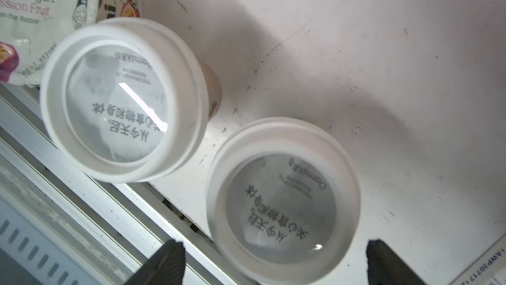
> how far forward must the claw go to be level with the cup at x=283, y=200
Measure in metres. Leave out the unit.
0.018
